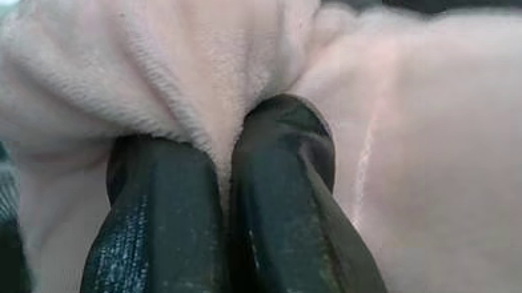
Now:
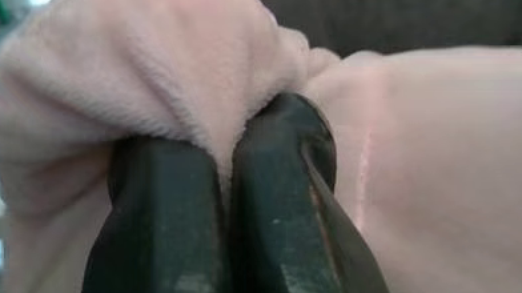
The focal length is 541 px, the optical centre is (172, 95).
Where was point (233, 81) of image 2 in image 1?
moved
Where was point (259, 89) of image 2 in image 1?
moved
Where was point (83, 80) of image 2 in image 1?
moved
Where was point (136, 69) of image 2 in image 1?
moved
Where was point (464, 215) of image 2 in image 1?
moved
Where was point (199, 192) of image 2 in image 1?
on the gripper
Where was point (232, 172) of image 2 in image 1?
on the gripper
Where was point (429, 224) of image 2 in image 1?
moved
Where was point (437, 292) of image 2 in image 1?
moved
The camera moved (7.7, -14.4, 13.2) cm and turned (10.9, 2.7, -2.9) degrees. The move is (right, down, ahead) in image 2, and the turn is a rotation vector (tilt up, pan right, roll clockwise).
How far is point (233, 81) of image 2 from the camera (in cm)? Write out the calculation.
In image 1: it moved, so can't triangulate
Depth ≈ 8.2 cm
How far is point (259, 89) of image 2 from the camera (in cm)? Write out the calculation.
In image 1: it moved, so can't triangulate
Depth ≈ 8.8 cm
